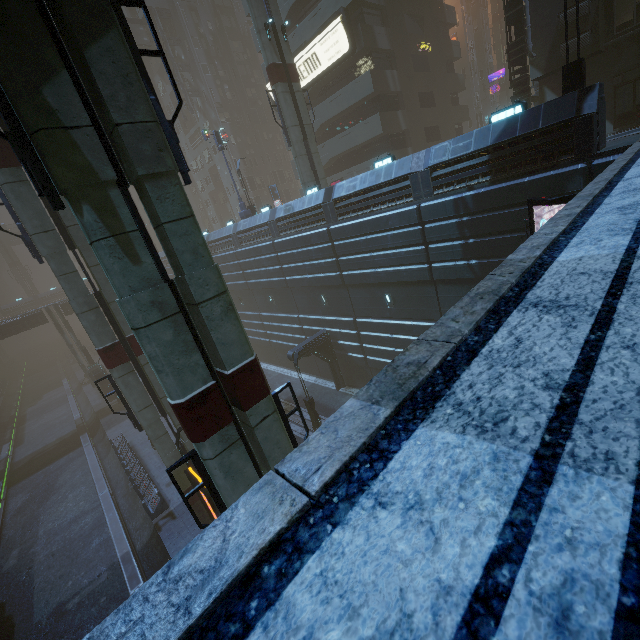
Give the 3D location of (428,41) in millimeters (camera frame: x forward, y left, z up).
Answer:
(29875, -10129, 26001)

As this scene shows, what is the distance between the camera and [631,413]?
1.16 metres

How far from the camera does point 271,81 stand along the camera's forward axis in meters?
20.6

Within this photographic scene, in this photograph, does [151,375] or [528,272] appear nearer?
[528,272]

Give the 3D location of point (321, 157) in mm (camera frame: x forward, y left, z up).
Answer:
(31547, -148, 16020)

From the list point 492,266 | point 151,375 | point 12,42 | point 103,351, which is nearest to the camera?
point 12,42

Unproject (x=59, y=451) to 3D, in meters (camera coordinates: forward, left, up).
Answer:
(31.75, 25.85, -13.05)

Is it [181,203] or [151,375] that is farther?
[151,375]

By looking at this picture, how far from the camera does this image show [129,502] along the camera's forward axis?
21219 mm

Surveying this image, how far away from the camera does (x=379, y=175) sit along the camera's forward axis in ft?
52.6

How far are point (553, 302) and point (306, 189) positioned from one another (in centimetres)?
2159

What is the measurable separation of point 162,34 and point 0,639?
191 feet

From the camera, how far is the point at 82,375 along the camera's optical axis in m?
51.6

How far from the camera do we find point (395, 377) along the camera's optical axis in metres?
1.80

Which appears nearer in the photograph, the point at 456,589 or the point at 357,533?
the point at 456,589

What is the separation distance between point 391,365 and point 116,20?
8.19 meters

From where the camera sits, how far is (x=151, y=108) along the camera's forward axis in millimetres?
6266

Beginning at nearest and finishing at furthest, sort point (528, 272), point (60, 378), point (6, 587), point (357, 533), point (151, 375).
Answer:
1. point (357, 533)
2. point (528, 272)
3. point (151, 375)
4. point (6, 587)
5. point (60, 378)

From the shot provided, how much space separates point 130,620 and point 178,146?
7950 millimetres

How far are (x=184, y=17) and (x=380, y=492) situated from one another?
59.2 metres

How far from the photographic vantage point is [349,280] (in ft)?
64.3

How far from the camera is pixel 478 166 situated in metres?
12.7

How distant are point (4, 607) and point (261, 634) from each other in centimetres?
2718
